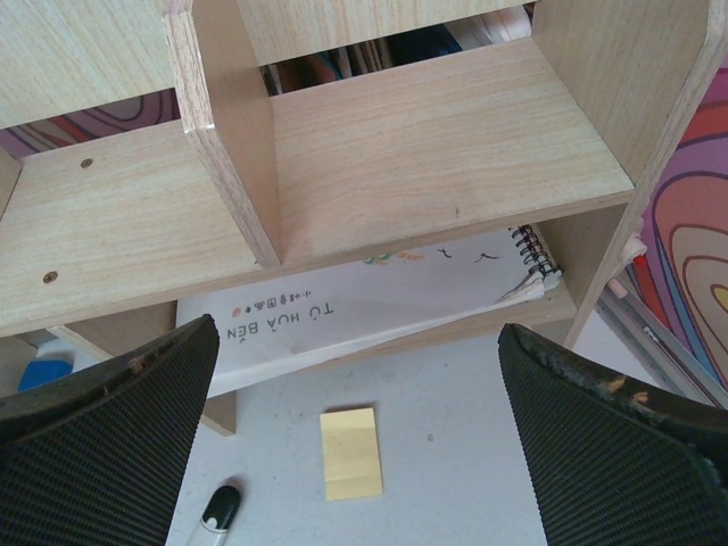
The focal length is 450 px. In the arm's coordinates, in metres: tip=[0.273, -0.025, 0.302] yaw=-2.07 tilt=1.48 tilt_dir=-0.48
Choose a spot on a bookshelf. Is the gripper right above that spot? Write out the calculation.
Bookshelf: pixel (554, 127)
Where the gripper would land: (418, 490)
Offset right in the image ≈ 0.102 m
Offset up in the image ≈ 0.143 m
Image right, in the arm's axes = (cos(yaw), sin(yaw)) = (cos(-2.07), sin(-2.07)) = (-0.479, -0.878)
Image up, in the arm's axes = (-sin(yaw), cos(yaw)) = (0.878, -0.479)
Move = offset right × image right + offset up × image up = 0.102 × (-0.479, -0.878) + 0.143 × (0.878, -0.479) = (0.077, -0.158) m
Target = tip + move = (0.273, -0.025) + (0.077, -0.158) = (0.350, -0.183) m
Length of the move = √(0.077² + (-0.158)²) = 0.176 m
Lined up (within 0.02 m)? 0.176 ≥ 0.02, so no
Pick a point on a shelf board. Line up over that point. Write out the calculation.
Shelf board: pixel (466, 142)
Where the gripper would land: (418, 490)
Offset right in the image ≈ 0.052 m
Offset up in the image ≈ 0.140 m
Image right, in the arm's axes = (cos(yaw), sin(yaw)) = (cos(-2.07), sin(-2.07)) = (-0.479, -0.878)
Image up, in the arm's axes = (-sin(yaw), cos(yaw)) = (0.878, -0.479)
Move = offset right × image right + offset up × image up = 0.052 × (-0.479, -0.878) + 0.140 × (0.878, -0.479) = (0.098, -0.113) m
Target = tip + move = (0.273, -0.025) + (0.098, -0.113) = (0.371, -0.138) m
Length of the move = √(0.098² + (-0.113)²) = 0.150 m
Lined up already (within 0.02 m)? 0.150 ≥ 0.02, so no
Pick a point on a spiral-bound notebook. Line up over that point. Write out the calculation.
Spiral-bound notebook: pixel (299, 321)
Where the gripper would land: (418, 490)
Offset right in the image ≈ -0.075 m
Offset up in the image ≈ 0.096 m
Image right, in the arm's axes = (cos(yaw), sin(yaw)) = (cos(-2.07), sin(-2.07)) = (-0.479, -0.878)
Image up, in the arm's axes = (-sin(yaw), cos(yaw)) = (0.878, -0.479)
Move = offset right × image right + offset up × image up = -0.075 × (-0.479, -0.878) + 0.096 × (0.878, -0.479) = (0.120, 0.020) m
Target = tip + move = (0.273, -0.025) + (0.120, 0.020) = (0.393, -0.005) m
Length of the move = √(0.120² + 0.020²) = 0.122 m
Lined up already (within 0.02 m)? 0.122 ≥ 0.02, so no
